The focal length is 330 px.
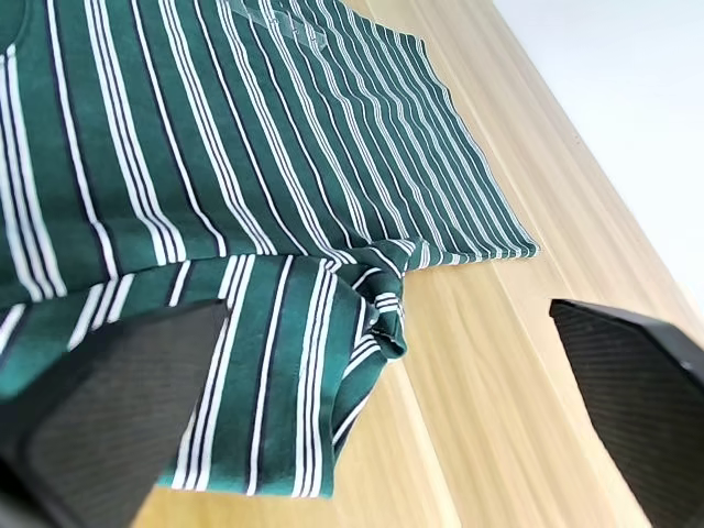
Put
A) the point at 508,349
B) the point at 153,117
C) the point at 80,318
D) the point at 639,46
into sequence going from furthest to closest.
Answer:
the point at 639,46 → the point at 508,349 → the point at 153,117 → the point at 80,318

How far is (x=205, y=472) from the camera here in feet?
0.367

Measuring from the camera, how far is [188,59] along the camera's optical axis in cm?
20.1

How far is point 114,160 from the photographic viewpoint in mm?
147

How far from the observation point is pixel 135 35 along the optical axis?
0.185 m

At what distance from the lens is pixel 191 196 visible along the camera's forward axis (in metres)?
0.160

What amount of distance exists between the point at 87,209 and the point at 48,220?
1.3 centimetres

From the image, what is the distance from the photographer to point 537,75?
657 millimetres

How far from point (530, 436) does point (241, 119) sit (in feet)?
0.892

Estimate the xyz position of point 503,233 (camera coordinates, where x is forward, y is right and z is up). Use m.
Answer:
(0.341, 0.146, 0.050)

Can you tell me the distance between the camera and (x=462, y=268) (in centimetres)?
27.1

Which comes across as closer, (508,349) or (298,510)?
(298,510)

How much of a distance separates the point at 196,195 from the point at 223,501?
0.131 metres

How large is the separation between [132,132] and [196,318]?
0.135 meters

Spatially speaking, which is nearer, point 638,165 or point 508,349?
point 508,349

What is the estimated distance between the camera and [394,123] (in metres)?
0.325

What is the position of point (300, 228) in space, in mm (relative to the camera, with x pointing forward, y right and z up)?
(189, -34, 31)

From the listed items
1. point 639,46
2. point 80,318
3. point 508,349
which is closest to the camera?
point 80,318

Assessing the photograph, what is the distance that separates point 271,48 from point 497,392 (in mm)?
302

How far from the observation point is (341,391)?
0.494 feet

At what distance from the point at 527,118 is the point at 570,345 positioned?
599 millimetres

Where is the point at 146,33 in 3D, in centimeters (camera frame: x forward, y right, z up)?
(19.0, -12.3, 14.4)
